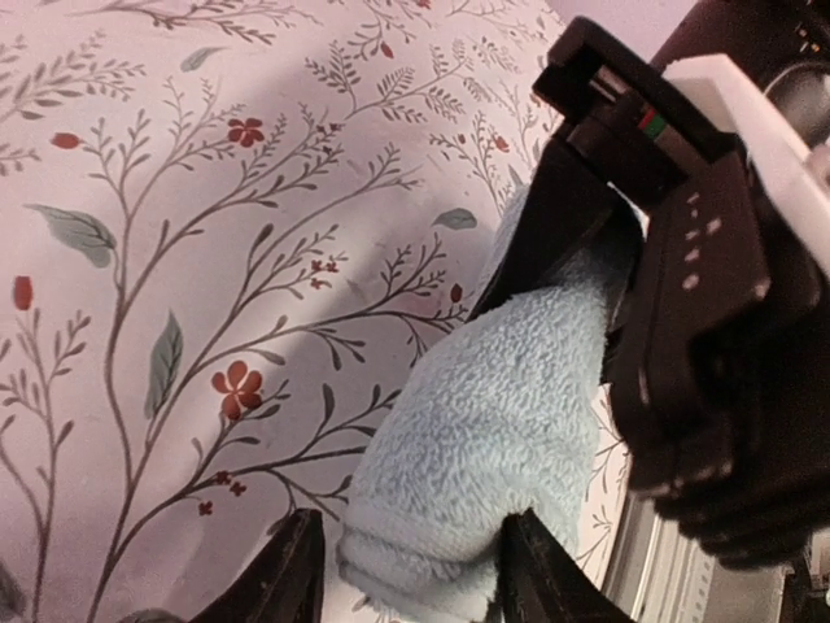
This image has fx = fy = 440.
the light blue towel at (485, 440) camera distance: 8.6 cm
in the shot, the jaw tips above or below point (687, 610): above
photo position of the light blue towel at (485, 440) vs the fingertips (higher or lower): higher
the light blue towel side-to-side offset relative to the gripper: right: 1.5 cm
